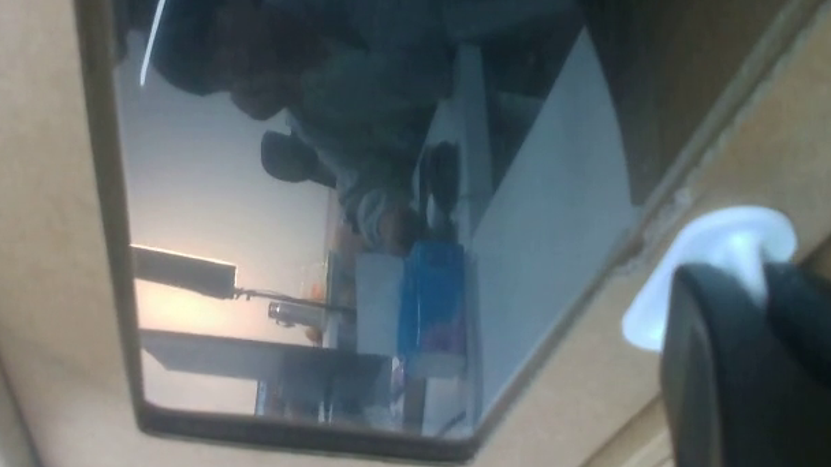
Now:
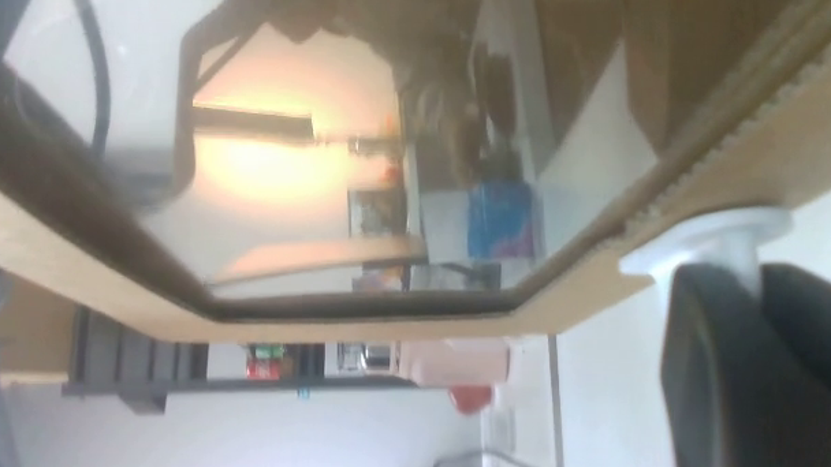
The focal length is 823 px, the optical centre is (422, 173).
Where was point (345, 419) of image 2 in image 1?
out of view
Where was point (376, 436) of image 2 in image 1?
out of view
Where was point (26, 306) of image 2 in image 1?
out of view
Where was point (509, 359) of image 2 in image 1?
out of view
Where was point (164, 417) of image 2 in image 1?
out of view
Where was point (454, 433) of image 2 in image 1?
out of view
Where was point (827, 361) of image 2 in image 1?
on the gripper
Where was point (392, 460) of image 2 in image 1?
out of view
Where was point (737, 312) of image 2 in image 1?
on the gripper
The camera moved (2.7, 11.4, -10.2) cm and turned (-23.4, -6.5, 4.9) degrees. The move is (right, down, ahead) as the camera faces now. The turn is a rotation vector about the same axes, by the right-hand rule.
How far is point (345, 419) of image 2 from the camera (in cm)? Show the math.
Match in image 1: out of view, so can't triangulate
Depth by eye ≈ 299.0 cm
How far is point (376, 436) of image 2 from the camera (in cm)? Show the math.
Match in image 1: out of view, so can't triangulate
Depth by eye ≈ 298.4 cm
